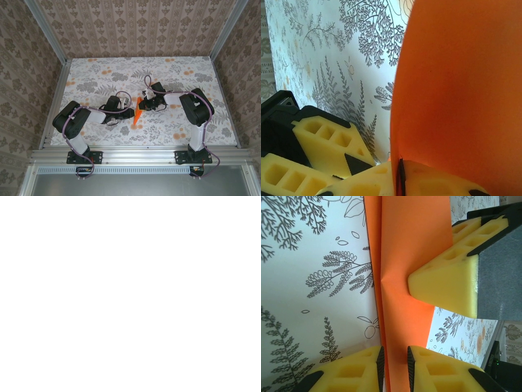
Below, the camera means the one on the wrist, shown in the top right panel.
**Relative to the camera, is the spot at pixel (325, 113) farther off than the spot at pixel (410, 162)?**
yes

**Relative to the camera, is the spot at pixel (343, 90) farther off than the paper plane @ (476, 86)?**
yes

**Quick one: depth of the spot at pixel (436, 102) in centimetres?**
8.5 cm

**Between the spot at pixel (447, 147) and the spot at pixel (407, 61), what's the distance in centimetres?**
4.2 cm

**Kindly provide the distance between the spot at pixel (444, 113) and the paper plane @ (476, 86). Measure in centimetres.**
1.9 cm

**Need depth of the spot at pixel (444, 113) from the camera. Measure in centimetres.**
8.4 cm

